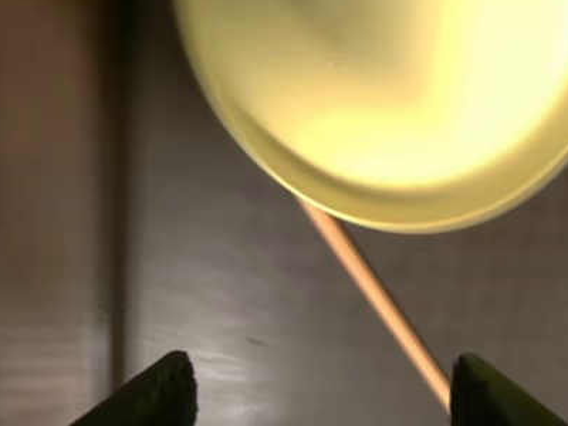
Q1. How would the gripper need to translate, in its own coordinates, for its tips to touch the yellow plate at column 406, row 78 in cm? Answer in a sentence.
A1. In the end effector's own frame, reaching the yellow plate takes a move of 3.8 centimetres right, 3.9 centimetres up and 13.0 centimetres forward.

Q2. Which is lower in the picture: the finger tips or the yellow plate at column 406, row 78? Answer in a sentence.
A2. In the picture, the finger tips appear lower than the yellow plate at column 406, row 78.

